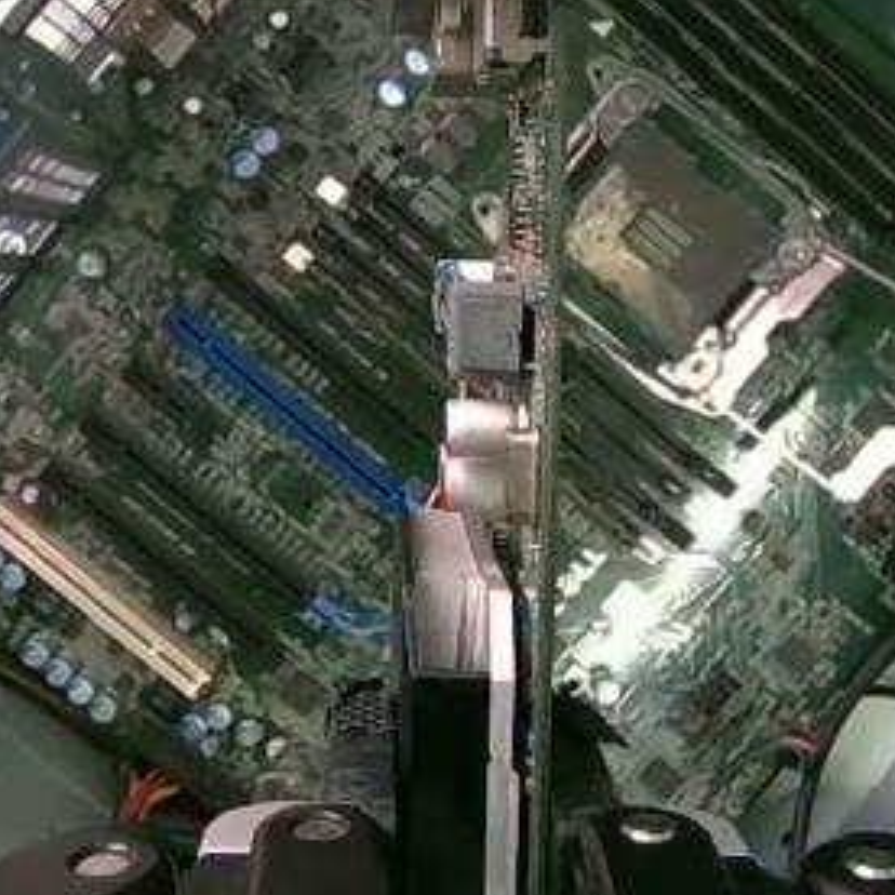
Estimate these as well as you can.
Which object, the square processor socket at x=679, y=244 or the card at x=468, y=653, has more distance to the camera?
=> the square processor socket
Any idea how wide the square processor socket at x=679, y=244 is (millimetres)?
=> 57 mm
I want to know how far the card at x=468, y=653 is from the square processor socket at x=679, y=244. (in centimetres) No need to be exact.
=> 28 cm
